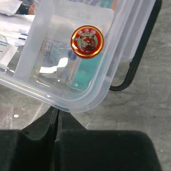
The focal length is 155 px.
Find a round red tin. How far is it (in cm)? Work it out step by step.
Pixel: (87, 37)
Endpoints: (87, 25), (87, 59)
Size in the image = 59 - 25 = 34 px
Actual size ≈ 2.5 cm
Depth = focal length · actual size / size in the image = 155 · 2.5 / 34 = 11.4 cm
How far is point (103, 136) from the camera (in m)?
0.032
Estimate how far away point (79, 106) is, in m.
0.110
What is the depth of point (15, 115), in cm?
24.4
